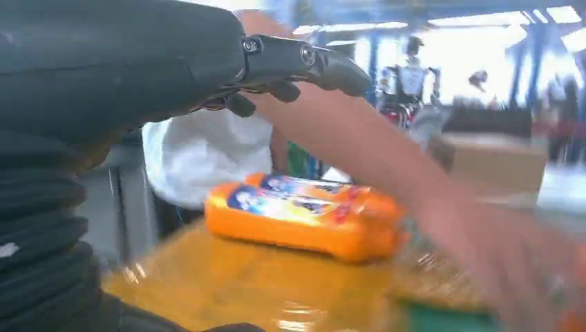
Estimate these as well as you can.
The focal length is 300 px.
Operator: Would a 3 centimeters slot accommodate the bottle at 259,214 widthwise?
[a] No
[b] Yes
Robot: a
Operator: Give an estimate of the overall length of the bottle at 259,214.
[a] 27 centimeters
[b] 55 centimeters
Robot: a
